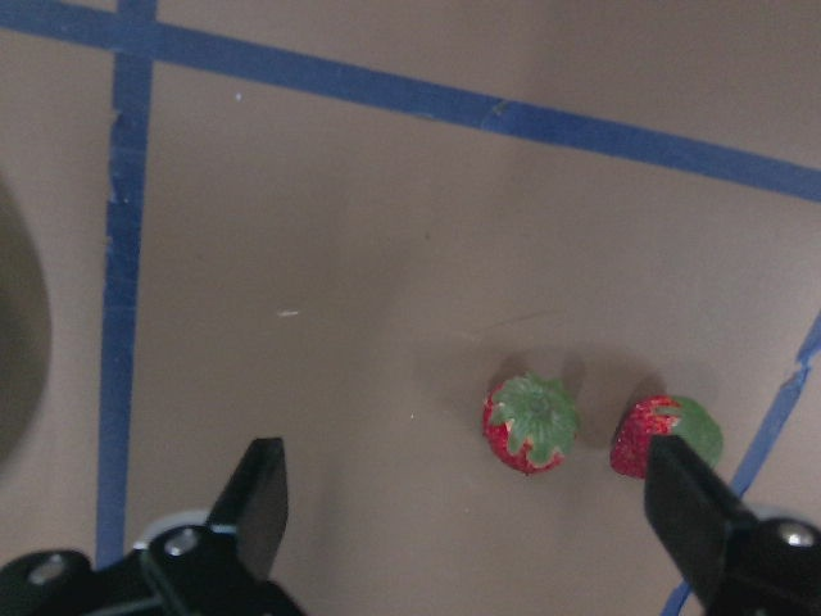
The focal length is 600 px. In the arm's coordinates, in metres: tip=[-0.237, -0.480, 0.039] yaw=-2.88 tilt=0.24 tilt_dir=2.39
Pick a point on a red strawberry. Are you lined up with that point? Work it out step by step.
Red strawberry: at (662, 416)
Spot straight below the gripper: (438, 361)
Gap right in the picture ≈ 0.073 m
Gap up in the picture ≈ -0.016 m
Picture right, in the arm's axes = (cos(yaw), sin(yaw)) = (cos(-2.88), sin(-2.88)) = (-0.966, -0.259)
Picture up, in the arm's axes = (-sin(yaw), cos(yaw)) = (0.259, -0.966)
Move = gap right × picture right + gap up × picture up = 0.073 × (-0.966, -0.259) + (-0.016) × (0.259, -0.966) = (-0.075, -0.003) m
Target = tip + move = (-0.237, -0.480) + (-0.075, -0.003) = (-0.312, -0.483) m
Length of the move = √((-0.075)² + (-0.003)²) = 0.075 m
Lined up (within 0.02 m)? 0.075 ≥ 0.02, so no
